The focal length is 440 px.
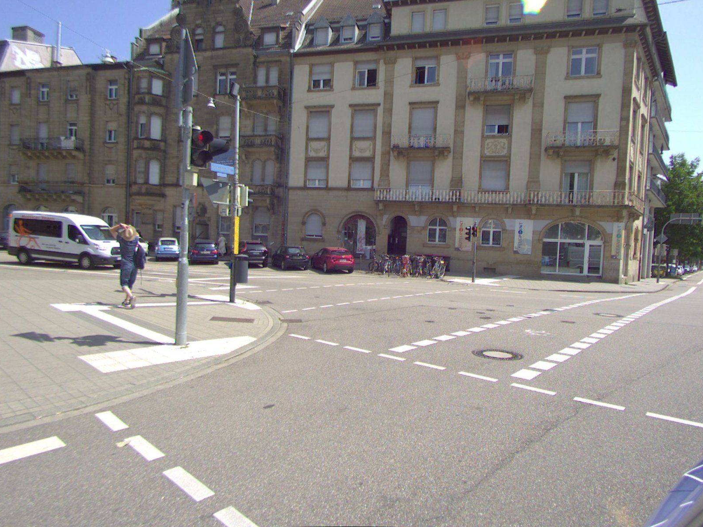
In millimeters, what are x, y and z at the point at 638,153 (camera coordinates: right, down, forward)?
(19429, -7134, 29617)

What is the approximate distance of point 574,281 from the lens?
85.9ft

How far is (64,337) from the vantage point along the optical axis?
6546 mm

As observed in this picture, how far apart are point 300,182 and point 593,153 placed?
1996 cm

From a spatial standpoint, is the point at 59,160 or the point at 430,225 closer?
the point at 430,225

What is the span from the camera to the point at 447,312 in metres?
11.4

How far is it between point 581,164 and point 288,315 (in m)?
25.1

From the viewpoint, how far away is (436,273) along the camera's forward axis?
26374 millimetres

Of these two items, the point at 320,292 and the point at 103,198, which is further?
the point at 103,198

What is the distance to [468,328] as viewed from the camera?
29.7 feet

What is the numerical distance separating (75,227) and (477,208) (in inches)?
912

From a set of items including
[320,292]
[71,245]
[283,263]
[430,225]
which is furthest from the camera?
[430,225]

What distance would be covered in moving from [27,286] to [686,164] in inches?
2456

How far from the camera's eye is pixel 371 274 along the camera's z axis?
25.8m

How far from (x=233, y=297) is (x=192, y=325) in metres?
3.98

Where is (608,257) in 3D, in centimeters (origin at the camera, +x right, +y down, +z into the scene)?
(1617, -36, 2758)

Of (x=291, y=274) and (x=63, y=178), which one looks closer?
(x=291, y=274)

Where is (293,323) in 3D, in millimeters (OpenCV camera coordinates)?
(-1220, 1227, 9237)

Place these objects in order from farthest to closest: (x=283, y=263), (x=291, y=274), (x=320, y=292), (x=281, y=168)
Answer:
(x=281, y=168) → (x=283, y=263) → (x=291, y=274) → (x=320, y=292)

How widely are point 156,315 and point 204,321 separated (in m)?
1.12

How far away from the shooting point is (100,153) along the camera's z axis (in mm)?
37978

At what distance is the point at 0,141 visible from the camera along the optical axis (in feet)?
135

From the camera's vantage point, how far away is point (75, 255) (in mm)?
19731
